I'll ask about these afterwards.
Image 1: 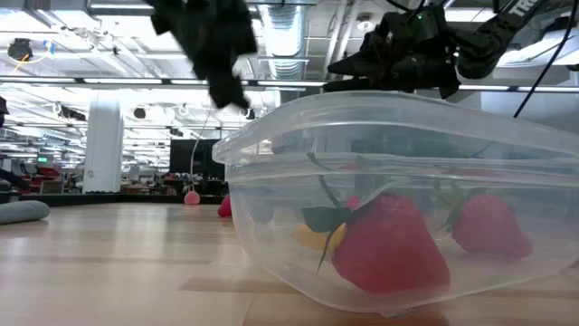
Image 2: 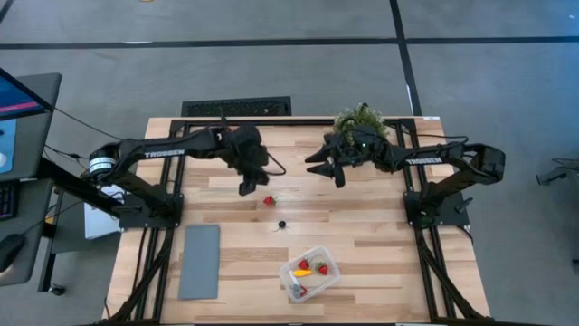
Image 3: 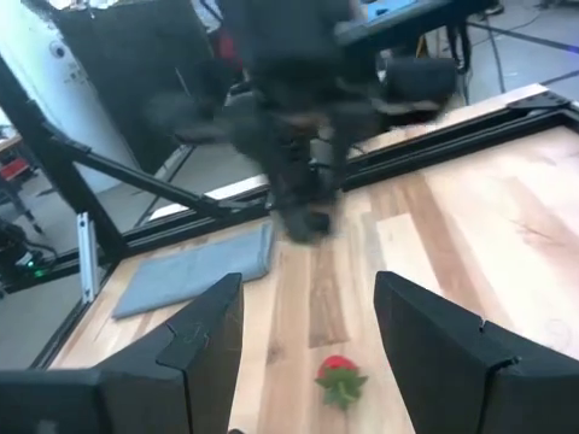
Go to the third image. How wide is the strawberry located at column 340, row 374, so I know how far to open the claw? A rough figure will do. about 4 centimetres
